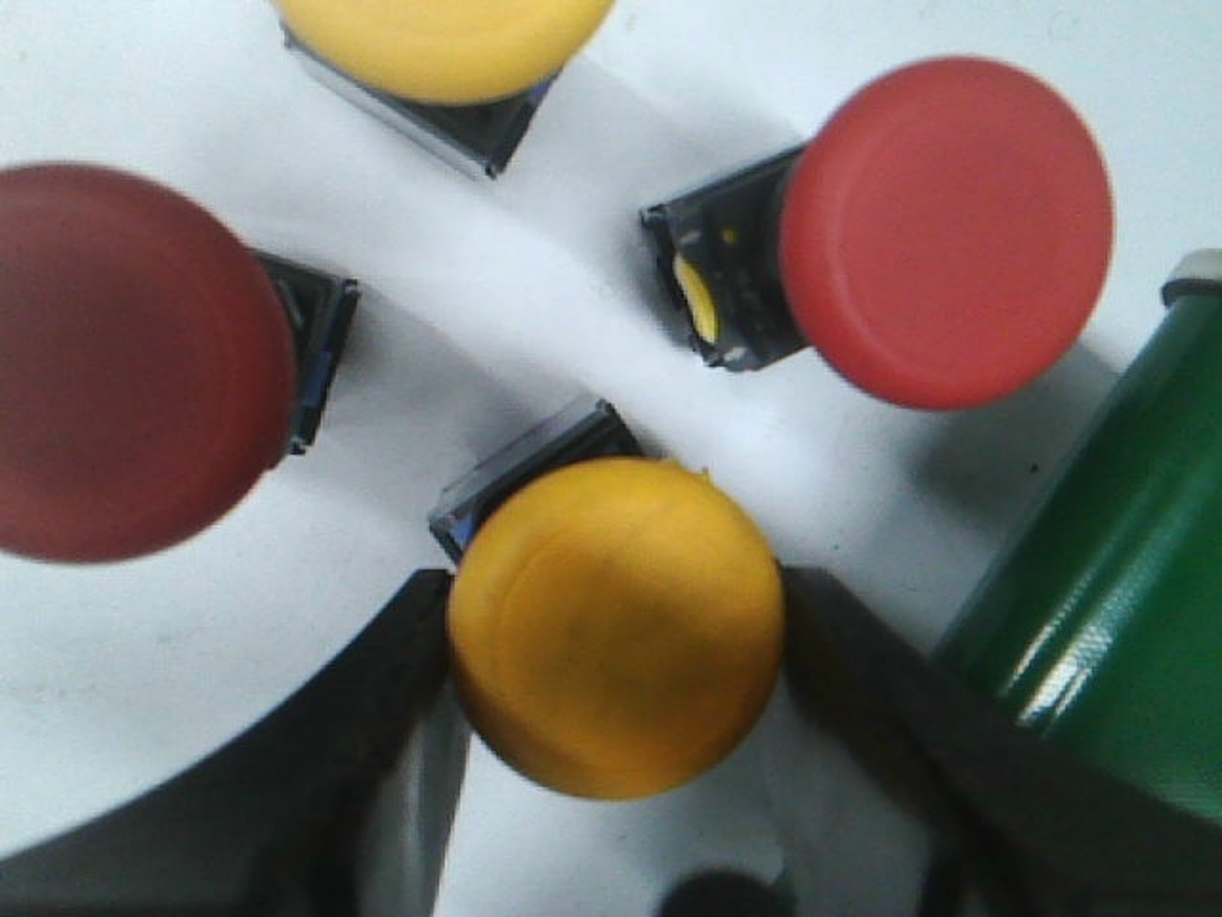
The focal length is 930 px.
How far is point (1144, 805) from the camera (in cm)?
7.0
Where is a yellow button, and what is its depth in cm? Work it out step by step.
Position in the image: (617, 606)
Edges: (615, 459), (615, 797)
Apparent size = 797 - 459 = 338 px
True size ~ 3.8 cm
Distance = focal length * true size / apparent size = 930 * 3.8 / 338 = 10.5 cm
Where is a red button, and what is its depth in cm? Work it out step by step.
Position in the image: (944, 247)
Edges: (825, 358), (1072, 110)
Apparent size = sqrt((1072 - 825)**2 + (358 - 110)**2) = 350 px
True size ~ 3.8 cm
Distance = focal length * true size / apparent size = 930 * 3.8 / 350 = 10.1 cm
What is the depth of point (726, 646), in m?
0.105
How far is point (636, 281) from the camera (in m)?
0.172
